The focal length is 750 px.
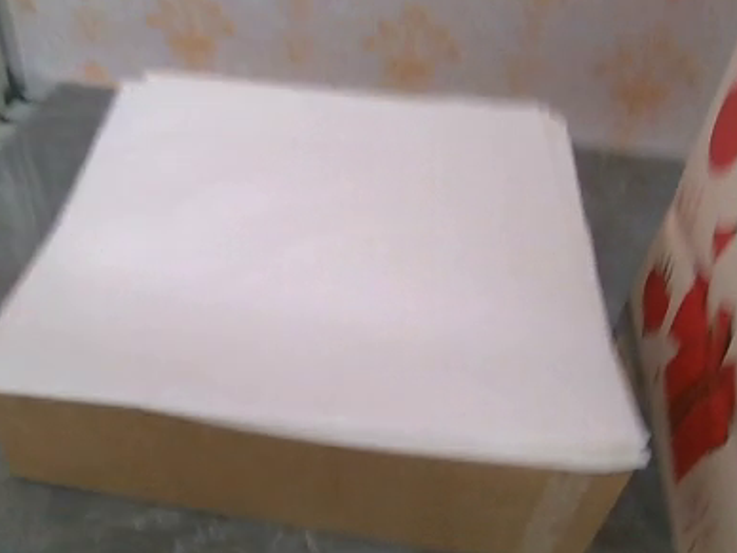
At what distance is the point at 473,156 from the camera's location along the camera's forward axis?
33.9 centimetres

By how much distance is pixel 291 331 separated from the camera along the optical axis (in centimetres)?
24.6

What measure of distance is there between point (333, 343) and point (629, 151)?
12.39 inches

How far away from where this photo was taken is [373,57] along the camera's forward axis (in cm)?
49.0

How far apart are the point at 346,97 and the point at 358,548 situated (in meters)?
0.213

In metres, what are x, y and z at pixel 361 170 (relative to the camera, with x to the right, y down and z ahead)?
(-0.003, -0.045, 0.323)

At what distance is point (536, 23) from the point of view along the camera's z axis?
0.468 meters

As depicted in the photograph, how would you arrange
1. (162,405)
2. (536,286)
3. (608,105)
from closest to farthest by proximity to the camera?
(162,405)
(536,286)
(608,105)

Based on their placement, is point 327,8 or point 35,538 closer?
point 35,538

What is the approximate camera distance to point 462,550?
25.2cm

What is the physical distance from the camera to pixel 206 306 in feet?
0.821

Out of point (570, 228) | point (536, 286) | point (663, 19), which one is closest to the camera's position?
point (536, 286)

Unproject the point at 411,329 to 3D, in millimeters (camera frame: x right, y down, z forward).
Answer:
(14, 18, 252)

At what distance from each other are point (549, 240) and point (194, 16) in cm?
30.4

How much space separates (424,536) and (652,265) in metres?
0.167

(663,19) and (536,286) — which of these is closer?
(536,286)

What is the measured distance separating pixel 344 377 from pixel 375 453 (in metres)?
0.026

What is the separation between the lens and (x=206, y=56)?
0.502 m

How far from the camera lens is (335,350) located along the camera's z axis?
0.242 meters

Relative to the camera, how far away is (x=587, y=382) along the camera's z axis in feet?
0.792

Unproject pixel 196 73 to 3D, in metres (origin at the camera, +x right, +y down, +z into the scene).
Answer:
(-0.118, -0.139, 0.509)

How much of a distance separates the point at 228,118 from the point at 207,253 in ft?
0.320

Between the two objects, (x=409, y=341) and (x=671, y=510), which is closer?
(x=409, y=341)
